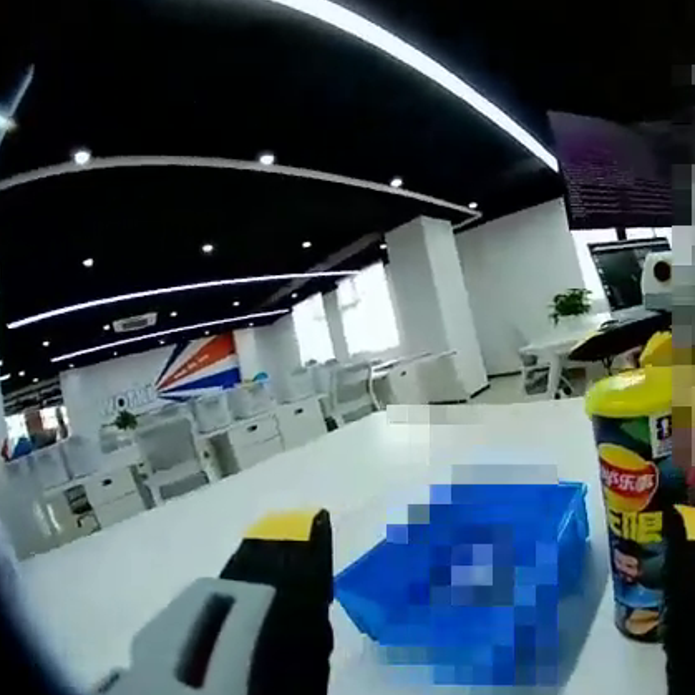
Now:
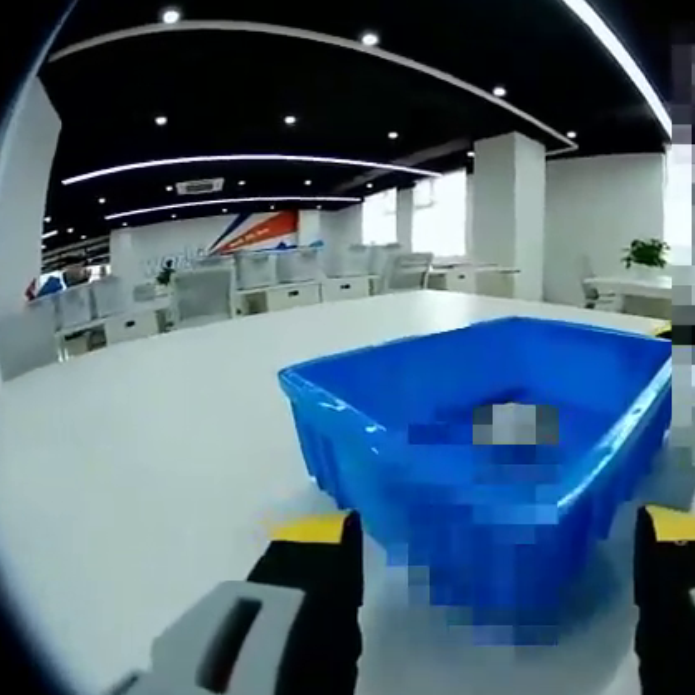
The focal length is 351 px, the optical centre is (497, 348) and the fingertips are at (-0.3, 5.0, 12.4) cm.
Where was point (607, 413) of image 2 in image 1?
[536, 543]
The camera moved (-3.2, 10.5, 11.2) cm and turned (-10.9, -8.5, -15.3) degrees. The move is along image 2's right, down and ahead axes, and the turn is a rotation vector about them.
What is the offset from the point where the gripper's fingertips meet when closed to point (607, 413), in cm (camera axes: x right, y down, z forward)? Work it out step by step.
In image 1: (536, 543)
Lens distortion: too large to triangulate
Estimated depth ≈ 27.8 cm
Right of the camera ≈ 9.2 cm
Down from the camera ≈ 5.4 cm
From the fingertips = (right, down, depth) − fingertips = (9.2, 5.4, 27.8) − (-0.3, 5.0, 12.4) = (9.5, 0.4, 15.4) cm
Between the fingers? no
